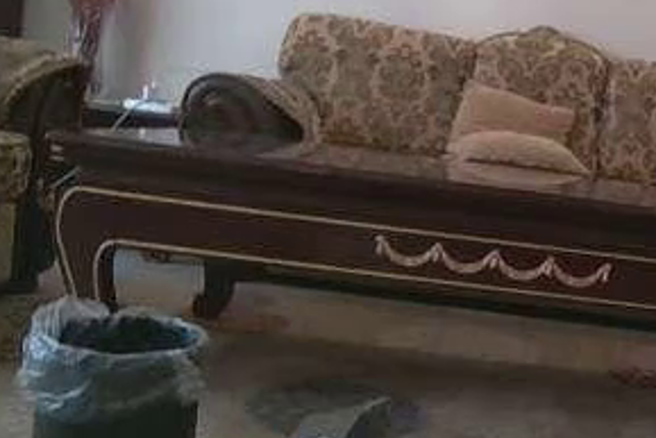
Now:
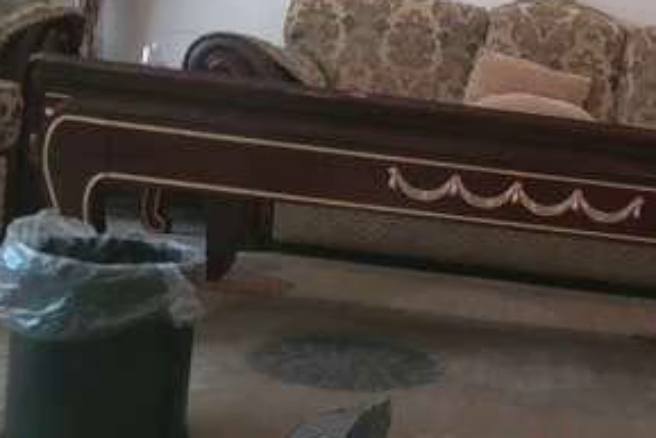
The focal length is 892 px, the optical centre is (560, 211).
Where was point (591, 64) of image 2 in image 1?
[575, 97]
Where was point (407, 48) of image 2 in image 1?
[397, 81]
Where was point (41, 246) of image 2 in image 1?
[62, 332]
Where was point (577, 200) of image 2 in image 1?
[550, 266]
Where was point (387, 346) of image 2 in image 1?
[374, 391]
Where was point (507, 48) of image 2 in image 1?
[493, 81]
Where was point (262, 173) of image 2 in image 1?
[259, 240]
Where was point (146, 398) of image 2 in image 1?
out of view
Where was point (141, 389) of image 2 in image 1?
out of view
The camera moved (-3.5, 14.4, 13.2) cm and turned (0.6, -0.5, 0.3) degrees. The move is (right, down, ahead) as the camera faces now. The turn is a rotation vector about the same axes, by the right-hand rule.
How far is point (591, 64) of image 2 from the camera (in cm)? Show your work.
In image 1: (575, 97)
Lens distortion: small
With the camera's turn undone = (575, 97) rotated by (-0.6, 0.5, -0.3) degrees = (582, 106)
Shift in y = 106 - 64 = 42 px
Pixels from centre = 106 - 211 = -105 px
Depth = (focal length * move down - pixels from centre * move ahead) / shift = (892 * 14.4 - (-105) * 13.2) / 42 = (12844.8 - (-1386)) / 42 = 14230.8 / 42 = 338.8 cm
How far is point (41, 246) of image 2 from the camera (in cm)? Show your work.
In image 1: (62, 332)
Lens distortion: small
With the camera's turn undone = (62, 332) rotated by (-0.6, 0.5, -0.3) degrees = (72, 343)
Shift in y = 343 - 246 = 97 px
Pixels from centre = 343 - 211 = 132 px
Depth = (focal length * move down - pixels from centre * move ahead) / shift = (892 * 14.4 - 132 * 13.2) / 97 = (12844.8 - 1742.4) / 97 = 11102.4 / 97 = 114.5 cm
